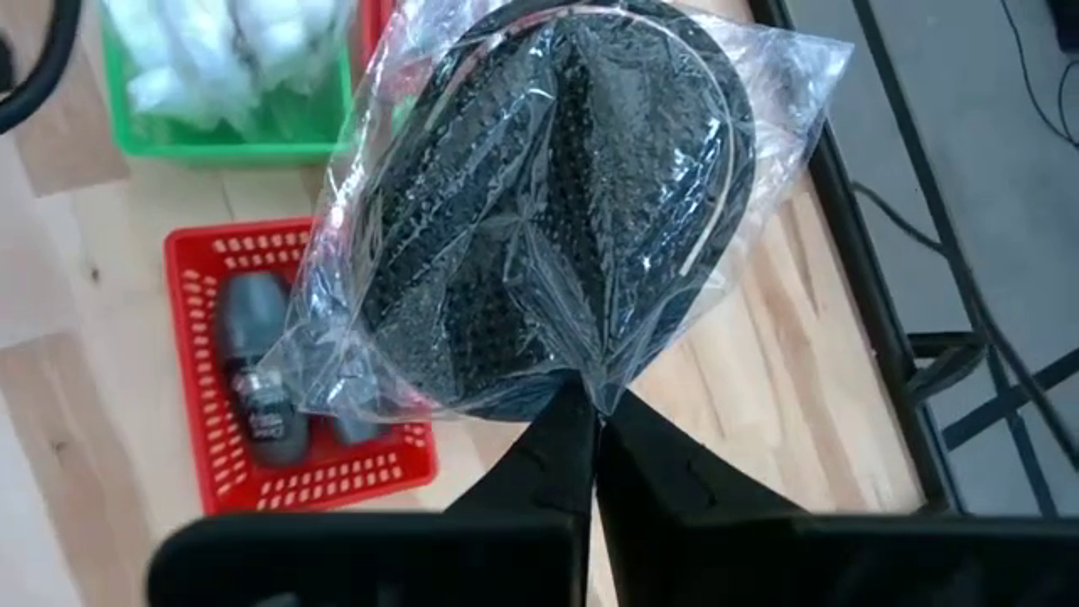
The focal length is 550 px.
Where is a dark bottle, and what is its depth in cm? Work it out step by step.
Location: (253, 306)
Edges: (245, 273), (275, 465)
Size in pixels = √((275 − 245)² + (465 − 273)²) = 194 px
True size ≈ 10.7 cm
Distance from the camera = focal length × true size / size in pixels = 550 × 10.7 / 194 = 30.3 cm
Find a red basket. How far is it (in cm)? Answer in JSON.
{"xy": [346, 474], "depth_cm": 30.8}
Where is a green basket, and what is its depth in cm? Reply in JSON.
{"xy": [312, 112], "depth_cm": 34.4}
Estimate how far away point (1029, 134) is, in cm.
201.3
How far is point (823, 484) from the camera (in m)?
0.453
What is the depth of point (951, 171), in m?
1.856
